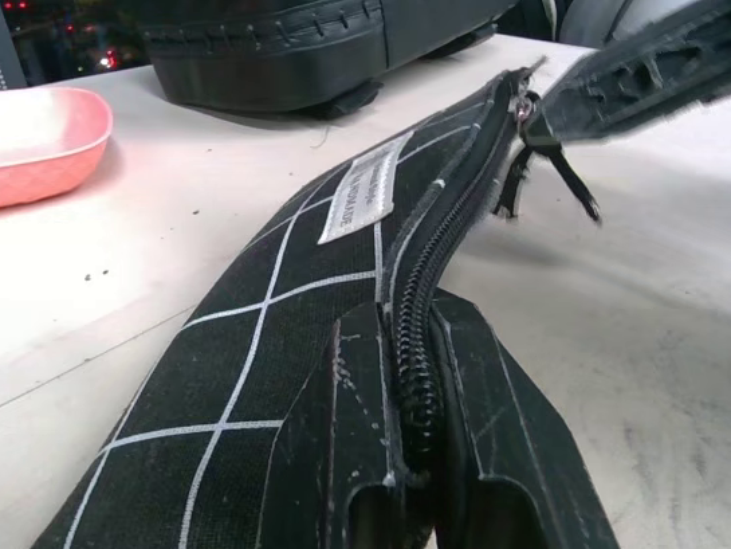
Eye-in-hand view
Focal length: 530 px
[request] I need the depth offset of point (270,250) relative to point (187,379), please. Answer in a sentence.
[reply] Point (270,250) is farther by 3.1 centimeters.
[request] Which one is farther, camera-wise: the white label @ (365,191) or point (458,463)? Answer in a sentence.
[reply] I think the white label @ (365,191).
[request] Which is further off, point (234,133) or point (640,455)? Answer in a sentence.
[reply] The more distant is point (234,133).
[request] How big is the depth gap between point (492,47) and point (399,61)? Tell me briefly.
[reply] Around 24.3 centimeters deeper.
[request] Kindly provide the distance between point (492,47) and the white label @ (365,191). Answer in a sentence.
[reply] I'd say 59.0 centimeters.
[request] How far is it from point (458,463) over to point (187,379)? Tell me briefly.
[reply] Roughly 10.4 centimeters.
